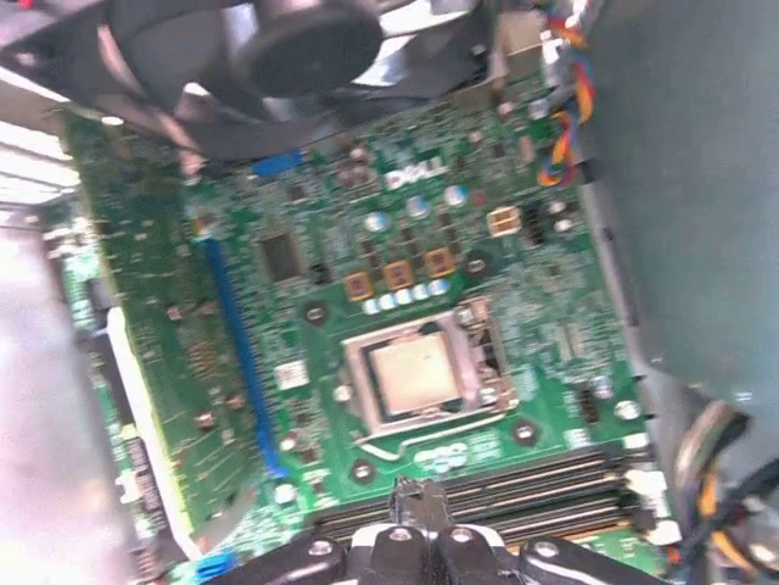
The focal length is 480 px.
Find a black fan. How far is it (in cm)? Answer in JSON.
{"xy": [286, 43], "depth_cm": 10.5}
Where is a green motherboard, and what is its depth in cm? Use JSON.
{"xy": [513, 282], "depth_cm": 20.8}
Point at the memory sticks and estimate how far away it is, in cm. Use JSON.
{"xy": [536, 482], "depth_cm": 20.5}
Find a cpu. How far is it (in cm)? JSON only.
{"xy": [414, 373], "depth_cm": 20.9}
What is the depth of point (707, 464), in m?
0.188
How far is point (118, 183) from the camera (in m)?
0.172
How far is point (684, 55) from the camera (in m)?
0.116
